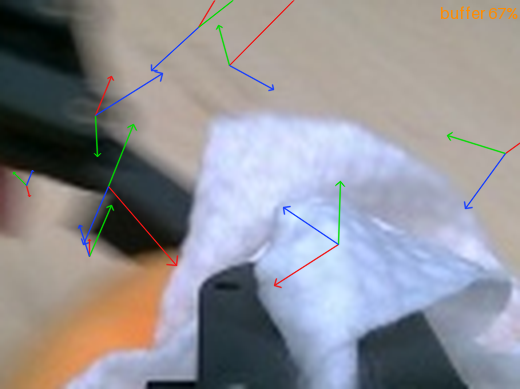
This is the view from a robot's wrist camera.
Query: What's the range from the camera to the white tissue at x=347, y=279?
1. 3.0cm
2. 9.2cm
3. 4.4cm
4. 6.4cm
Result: 2. 9.2cm
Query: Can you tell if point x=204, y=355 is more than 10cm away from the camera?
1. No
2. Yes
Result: 1. No
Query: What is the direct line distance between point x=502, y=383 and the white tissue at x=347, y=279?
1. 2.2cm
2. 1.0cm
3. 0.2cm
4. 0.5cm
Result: 1. 2.2cm
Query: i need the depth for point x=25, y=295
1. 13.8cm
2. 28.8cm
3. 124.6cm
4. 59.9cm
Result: 2. 28.8cm
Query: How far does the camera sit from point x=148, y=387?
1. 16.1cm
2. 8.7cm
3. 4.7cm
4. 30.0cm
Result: 2. 8.7cm
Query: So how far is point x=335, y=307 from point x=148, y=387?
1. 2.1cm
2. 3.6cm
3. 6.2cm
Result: 1. 2.1cm
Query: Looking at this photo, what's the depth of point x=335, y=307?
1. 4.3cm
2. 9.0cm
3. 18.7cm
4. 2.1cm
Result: 2. 9.0cm
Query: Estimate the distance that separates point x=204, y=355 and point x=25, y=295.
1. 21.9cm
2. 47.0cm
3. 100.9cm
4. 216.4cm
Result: 1. 21.9cm
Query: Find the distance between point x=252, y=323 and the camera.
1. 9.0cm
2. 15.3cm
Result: 1. 9.0cm
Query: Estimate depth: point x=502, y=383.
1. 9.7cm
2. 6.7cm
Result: 1. 9.7cm
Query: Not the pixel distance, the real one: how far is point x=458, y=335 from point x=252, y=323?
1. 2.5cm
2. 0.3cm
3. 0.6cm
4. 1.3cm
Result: 1. 2.5cm
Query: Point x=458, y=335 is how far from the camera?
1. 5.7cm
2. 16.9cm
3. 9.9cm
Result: 3. 9.9cm
